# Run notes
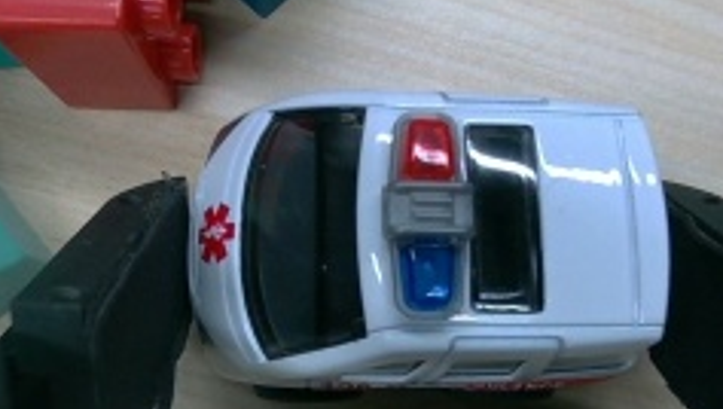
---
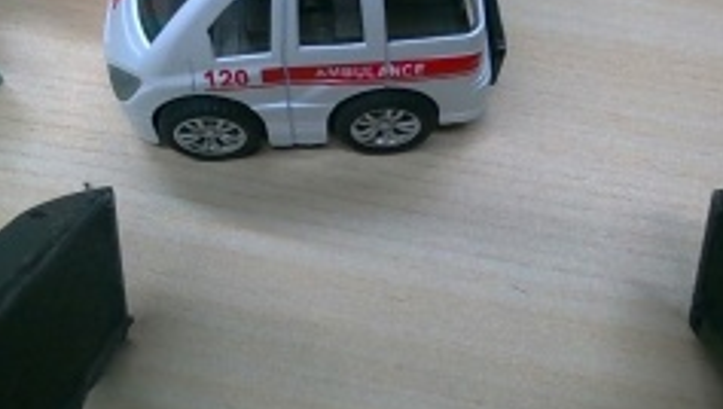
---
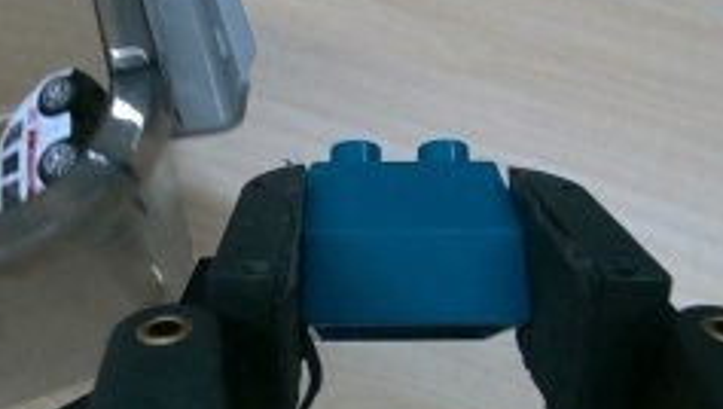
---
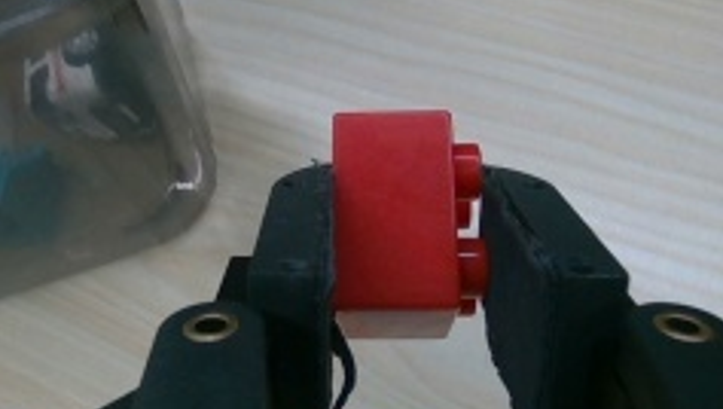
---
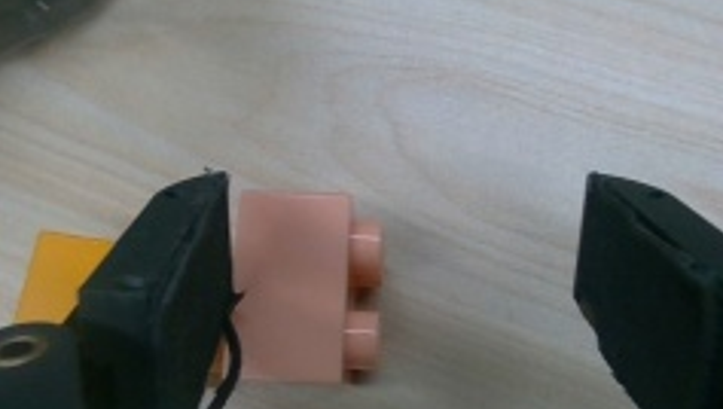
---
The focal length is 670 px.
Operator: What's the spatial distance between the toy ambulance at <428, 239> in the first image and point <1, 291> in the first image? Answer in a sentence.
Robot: A straight line from the toy ambulance at <428, 239> in the first image to point <1, 291> in the first image would be 71 mm long.
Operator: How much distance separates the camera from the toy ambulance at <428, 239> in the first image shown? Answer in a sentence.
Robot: The depth at the toy ambulance at <428, 239> in the first image shown is 61 mm.
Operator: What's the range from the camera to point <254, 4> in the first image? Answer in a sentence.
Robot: Relative to the camera, point <254, 4> in the first image sits at a depth of 117 mm.
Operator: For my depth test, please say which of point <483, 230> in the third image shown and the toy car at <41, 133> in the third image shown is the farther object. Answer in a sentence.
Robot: Ranking point <483, 230> in the third image shown and the toy car at <41, 133> in the third image shown by depth, the farther comes out as the toy car at <41, 133> in the third image shown.
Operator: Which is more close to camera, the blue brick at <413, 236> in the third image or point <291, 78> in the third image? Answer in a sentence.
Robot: In the comparison between the blue brick at <413, 236> in the third image and point <291, 78> in the third image, the closer to the camera is the blue brick at <413, 236> in the third image.
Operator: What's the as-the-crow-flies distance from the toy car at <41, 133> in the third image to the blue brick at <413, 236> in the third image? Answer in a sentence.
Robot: As the crow flies, the toy car at <41, 133> in the third image to the blue brick at <413, 236> in the third image is 185 mm.
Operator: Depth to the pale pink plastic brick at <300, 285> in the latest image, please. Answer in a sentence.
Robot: Measured from the camera, the pale pink plastic brick at <300, 285> in the latest image is 111 mm away.
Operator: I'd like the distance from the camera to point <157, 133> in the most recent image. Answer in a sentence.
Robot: The depth of point <157, 133> in the most recent image is 153 mm.
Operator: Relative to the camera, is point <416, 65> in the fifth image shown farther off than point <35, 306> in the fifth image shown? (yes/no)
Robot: yes
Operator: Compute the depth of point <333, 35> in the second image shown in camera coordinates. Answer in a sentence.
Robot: Seen from the camera, point <333, 35> in the second image shown lies at a depth of 93 mm.
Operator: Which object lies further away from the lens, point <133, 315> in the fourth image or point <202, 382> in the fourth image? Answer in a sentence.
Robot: Of point <133, 315> in the fourth image and point <202, 382> in the fourth image, the more remote from the camera is point <133, 315> in the fourth image.
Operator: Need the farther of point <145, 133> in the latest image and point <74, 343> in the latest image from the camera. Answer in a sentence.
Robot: Comparing how far point <145, 133> in the latest image and point <74, 343> in the latest image are from the camera, the farther is point <145, 133> in the latest image.
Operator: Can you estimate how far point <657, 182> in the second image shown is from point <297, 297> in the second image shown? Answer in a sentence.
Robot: The estimated distance from point <657, 182> in the second image shown to point <297, 297> in the second image shown is 63 mm.
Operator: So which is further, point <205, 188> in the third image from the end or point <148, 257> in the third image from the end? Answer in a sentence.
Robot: Comparing how far point <205, 188> in the third image from the end and point <148, 257> in the third image from the end are from the camera, the farther is point <205, 188> in the third image from the end.
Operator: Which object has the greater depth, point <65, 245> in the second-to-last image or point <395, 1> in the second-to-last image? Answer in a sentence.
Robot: Of the two, point <65, 245> in the second-to-last image and point <395, 1> in the second-to-last image, the farther is point <395, 1> in the second-to-last image.
